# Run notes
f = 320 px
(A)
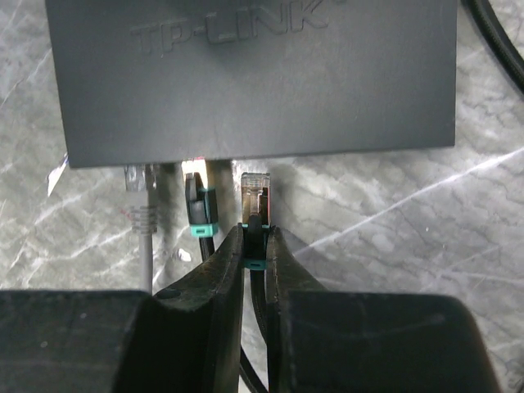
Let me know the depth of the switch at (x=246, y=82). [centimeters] 12.1 centimeters
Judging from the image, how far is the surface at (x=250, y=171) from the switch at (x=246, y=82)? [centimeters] 4.4 centimeters
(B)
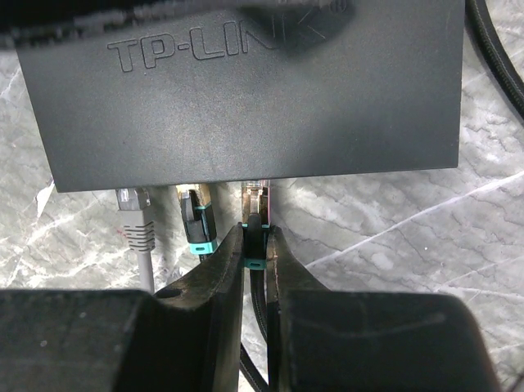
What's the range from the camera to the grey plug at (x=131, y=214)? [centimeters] 14.6 centimeters
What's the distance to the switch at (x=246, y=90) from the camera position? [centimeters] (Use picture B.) 11.2 centimeters
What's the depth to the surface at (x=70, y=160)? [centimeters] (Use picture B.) 13.3 centimeters
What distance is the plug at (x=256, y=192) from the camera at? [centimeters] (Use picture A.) 14.0 centimeters
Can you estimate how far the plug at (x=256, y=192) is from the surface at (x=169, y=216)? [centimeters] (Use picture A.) 5.4 centimeters
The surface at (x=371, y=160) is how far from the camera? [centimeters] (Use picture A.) 13.8 centimeters
